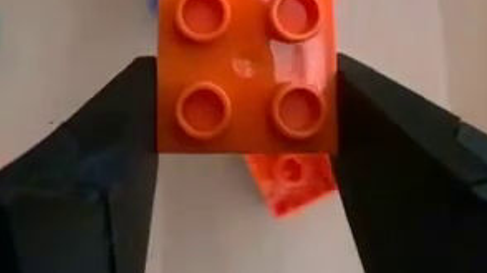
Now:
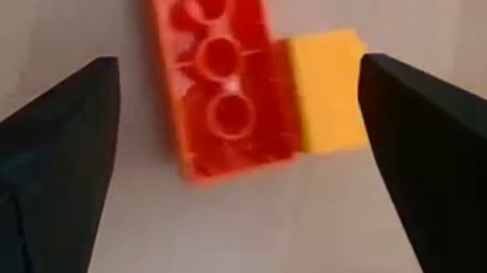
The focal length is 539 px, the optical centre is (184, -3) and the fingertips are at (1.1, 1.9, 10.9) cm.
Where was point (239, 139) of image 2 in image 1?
[297, 186]
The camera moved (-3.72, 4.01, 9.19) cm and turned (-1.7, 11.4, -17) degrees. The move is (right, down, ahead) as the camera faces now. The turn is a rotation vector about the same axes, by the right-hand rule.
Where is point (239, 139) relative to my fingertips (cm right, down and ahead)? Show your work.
In image 1: (297, 186)
Lens distortion: small
With the camera's turn undone = (297, 186) rotated by (1.7, -11.4, 17) degrees = (133, 175)
Disparity in x = 133 - 239 = -106 px
Pixels from centre = 133 - 184 = -51 px
Depth = (focal length · move right - pixels from centre · move ahead) / disparity = (539 · (-3.72) - (-51) · 9.19) / (-106) = (-2005.08 - (-468.69)) / (-106) = -1536.39 / (-106) = 14.5 cm
Right of the camera = (x - centre x) · depth / focal length = (239 - 184) · 14.5 / 539 = 1.5 cm
Down from the camera = (y - centre y) · depth / focal length = (139 - (-3)) · 14.5 / 539 = 3.8 cm
From the fingertips = (right, down, depth) - fingertips = (1.5, 3.8, 14.5) - (1.1, 1.9, 10.9) = (0.4, 1.9, 3.6) cm
Between the fingers? no
